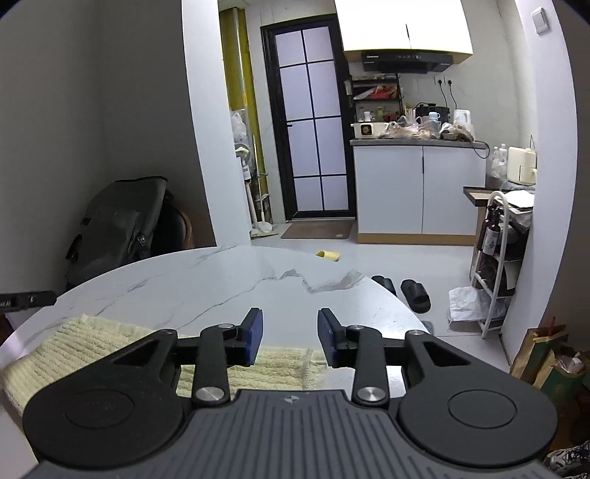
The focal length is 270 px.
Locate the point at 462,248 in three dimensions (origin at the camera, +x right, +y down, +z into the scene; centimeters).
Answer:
(129.1, -0.9, 178.8)

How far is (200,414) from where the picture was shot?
4.6cm

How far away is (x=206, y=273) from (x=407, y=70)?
7.395 ft

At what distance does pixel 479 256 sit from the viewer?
107.6 centimetres

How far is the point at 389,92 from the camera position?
1.854 m

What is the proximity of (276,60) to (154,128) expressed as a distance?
6.229ft

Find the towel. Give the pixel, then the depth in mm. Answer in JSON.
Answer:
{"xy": [85, 342], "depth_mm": 240}

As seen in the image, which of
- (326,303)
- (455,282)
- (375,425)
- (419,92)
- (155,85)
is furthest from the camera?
(419,92)

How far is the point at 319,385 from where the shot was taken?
0.189 m

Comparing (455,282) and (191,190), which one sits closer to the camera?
(191,190)

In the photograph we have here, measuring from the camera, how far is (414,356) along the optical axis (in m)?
0.074

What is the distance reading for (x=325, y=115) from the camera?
2.214m

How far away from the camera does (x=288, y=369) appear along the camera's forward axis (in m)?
0.206

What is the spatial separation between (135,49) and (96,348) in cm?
96.9

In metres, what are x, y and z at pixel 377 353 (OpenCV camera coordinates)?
(0.026, 0.032, 0.077)

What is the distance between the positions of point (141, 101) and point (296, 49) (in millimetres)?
1897

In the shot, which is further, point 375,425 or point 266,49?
point 266,49

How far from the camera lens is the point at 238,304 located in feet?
0.995
